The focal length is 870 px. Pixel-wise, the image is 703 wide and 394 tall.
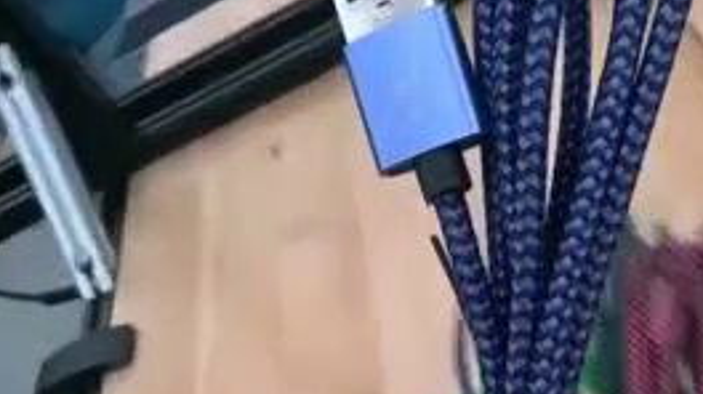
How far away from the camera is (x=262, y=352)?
1.285 ft

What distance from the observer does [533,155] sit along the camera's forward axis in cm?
9.0

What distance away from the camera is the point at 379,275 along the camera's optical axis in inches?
15.38

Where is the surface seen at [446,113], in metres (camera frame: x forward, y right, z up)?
(0.093, 0.010, 0.009)

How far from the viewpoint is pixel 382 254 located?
40.0cm

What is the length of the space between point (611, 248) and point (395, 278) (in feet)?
0.98

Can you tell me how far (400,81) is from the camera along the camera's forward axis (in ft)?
0.31

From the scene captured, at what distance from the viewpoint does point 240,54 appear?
58.0cm

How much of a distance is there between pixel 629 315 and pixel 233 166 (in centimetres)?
34.9

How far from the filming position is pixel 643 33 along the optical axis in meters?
0.09

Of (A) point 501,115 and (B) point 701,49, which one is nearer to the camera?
(A) point 501,115

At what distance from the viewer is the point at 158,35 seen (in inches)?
27.44

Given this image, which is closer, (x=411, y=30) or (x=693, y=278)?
(x=411, y=30)

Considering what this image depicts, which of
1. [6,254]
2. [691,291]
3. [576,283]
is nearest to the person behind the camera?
[576,283]

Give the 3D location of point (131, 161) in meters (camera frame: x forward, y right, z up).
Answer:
(0.571, -0.138, 0.021)

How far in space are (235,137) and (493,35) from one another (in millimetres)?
459

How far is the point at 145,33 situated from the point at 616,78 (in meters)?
0.67

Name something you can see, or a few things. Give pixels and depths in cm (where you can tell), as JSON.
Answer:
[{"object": "coiled blue-purple braided cable", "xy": [576, 123]}, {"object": "blue USB plug", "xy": [403, 46], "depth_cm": 9.6}]
